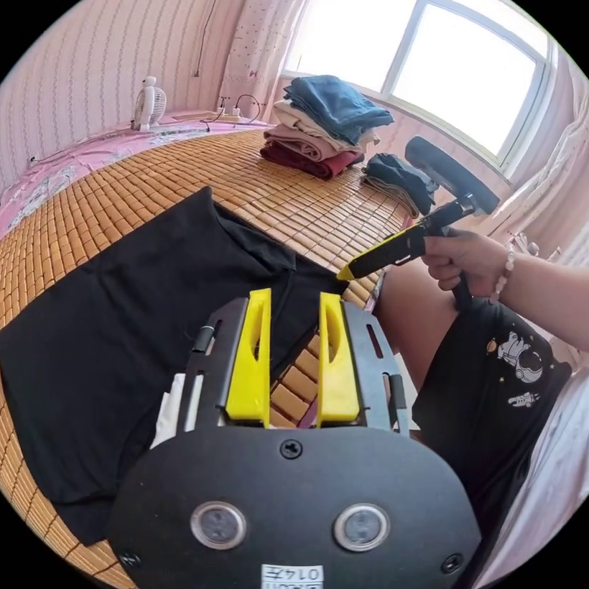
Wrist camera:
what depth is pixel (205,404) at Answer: 2.4 inches
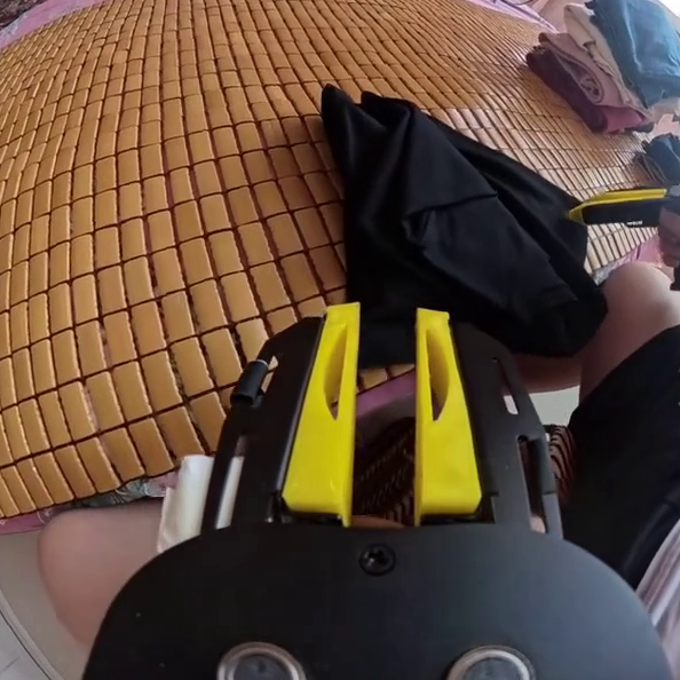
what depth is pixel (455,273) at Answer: 9.7 inches
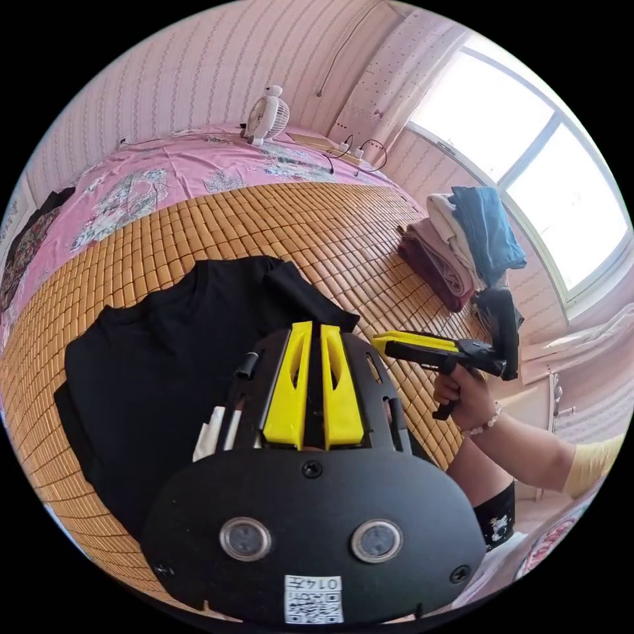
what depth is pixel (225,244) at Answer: 11.8 inches
